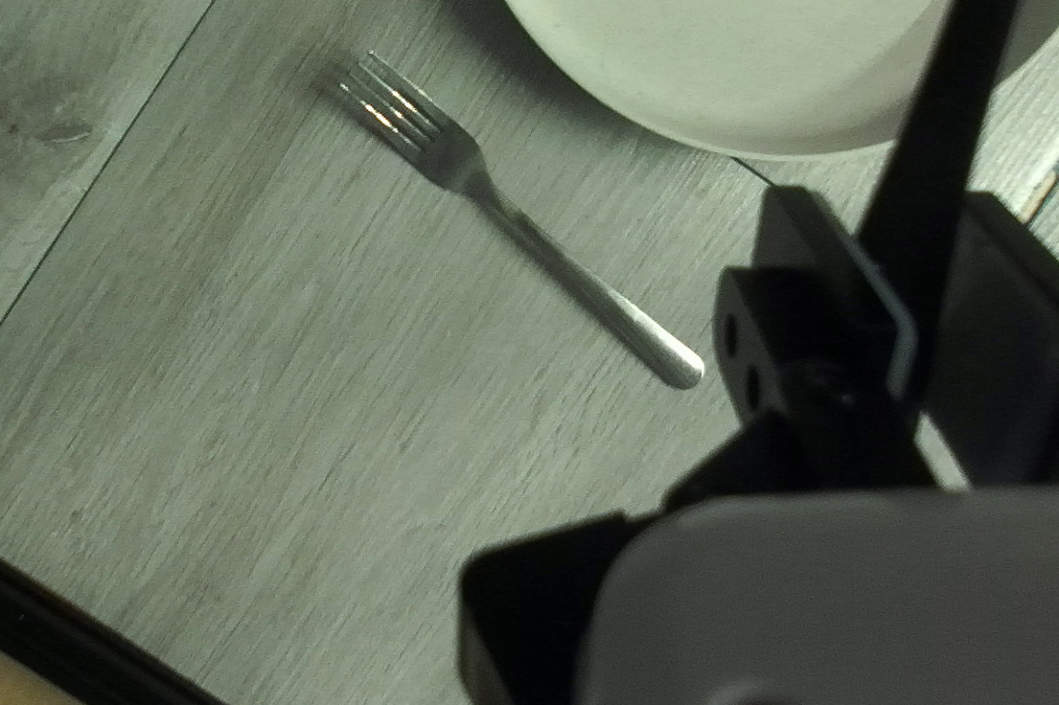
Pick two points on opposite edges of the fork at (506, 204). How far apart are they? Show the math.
Real size: about 18.1 cm
Edges: (348, 70), (704, 373)
Apparent size = sqrt((704 - 348)^2 + (373 - 70)^2) = 467 px
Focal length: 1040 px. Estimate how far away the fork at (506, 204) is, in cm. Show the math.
Depth = focal length * real size / apparent size = 1040 * 18.1 / 467 = 40.3 cm
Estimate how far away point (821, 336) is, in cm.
12.9
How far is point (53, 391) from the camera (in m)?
0.402
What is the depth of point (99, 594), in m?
0.409
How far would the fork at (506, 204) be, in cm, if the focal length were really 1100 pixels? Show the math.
Depth = focal length * real size / apparent size = 1100 * 18.1 / 467 = 42.6 cm
